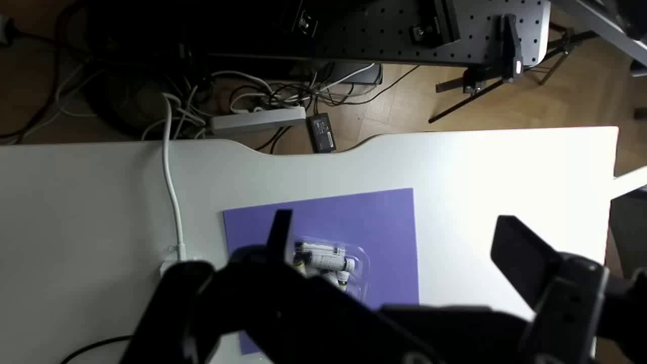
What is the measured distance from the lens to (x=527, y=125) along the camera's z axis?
62.50 inches

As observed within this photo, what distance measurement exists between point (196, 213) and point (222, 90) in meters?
0.74

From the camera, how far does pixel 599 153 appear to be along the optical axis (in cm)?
71.5

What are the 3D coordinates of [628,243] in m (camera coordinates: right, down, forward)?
(1.022, 0.202, 1.252)

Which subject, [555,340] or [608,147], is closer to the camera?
[555,340]

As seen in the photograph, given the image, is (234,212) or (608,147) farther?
(608,147)

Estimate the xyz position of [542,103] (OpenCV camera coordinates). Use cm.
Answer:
(92.5, -34.3, 158.6)

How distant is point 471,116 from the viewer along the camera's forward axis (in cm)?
153.0

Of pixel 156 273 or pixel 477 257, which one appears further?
pixel 477 257

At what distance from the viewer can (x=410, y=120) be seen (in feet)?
4.76

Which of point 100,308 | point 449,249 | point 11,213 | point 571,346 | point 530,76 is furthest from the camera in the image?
point 530,76

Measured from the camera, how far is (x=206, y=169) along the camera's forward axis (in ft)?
1.91

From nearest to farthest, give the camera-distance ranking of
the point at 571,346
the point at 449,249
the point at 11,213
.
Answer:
the point at 571,346 → the point at 11,213 → the point at 449,249

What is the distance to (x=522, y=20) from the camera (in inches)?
25.73

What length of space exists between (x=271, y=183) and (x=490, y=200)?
40.2 cm

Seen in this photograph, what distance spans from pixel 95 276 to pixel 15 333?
14.3 centimetres

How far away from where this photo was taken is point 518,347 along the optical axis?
0.07m

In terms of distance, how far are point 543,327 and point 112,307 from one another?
0.66 meters

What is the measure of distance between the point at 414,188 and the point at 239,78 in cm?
81.2

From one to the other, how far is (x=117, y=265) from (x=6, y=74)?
3.052ft

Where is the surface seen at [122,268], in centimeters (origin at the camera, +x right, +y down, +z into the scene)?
(-31.9, 13.3, 58.2)

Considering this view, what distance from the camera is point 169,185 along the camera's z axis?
0.55 metres

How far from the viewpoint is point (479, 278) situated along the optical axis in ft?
2.32
